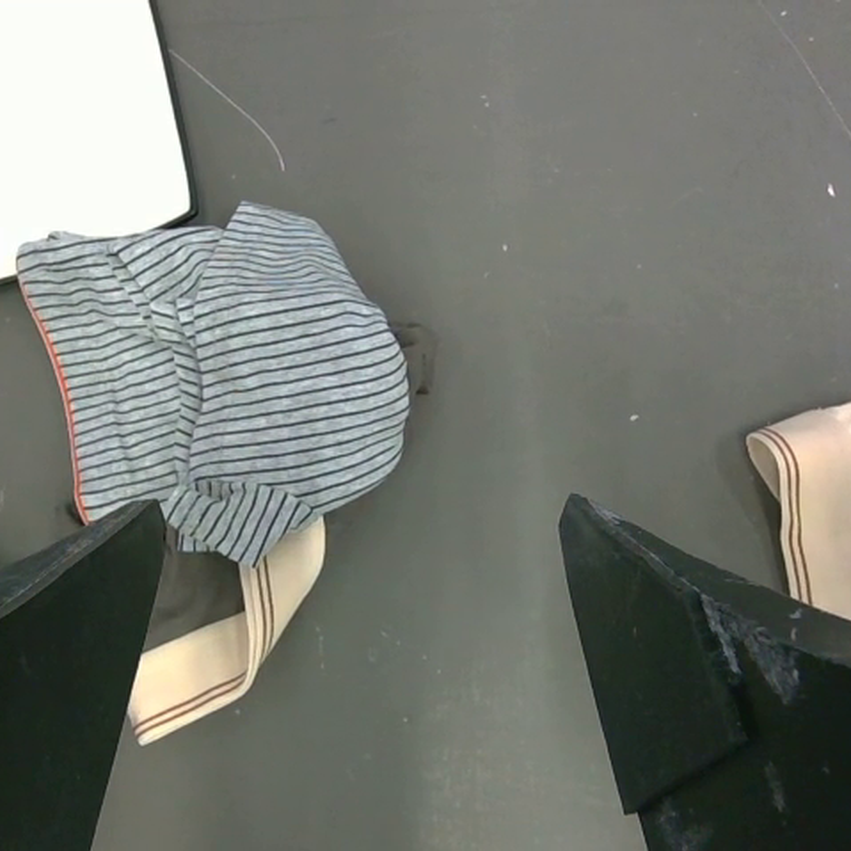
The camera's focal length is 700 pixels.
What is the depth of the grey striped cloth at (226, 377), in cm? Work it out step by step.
Real size ≈ 15.0 cm
Endpoints: (188, 228), (270, 546)
Size in pixels = √((270 - 188)² + (546 - 228)²) = 328 px
Distance from the camera = focal length × real size / size in pixels = 700 × 15.0 / 328 = 32.0 cm
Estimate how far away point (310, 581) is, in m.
0.31
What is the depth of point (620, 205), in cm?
35.6
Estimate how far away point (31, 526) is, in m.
0.34
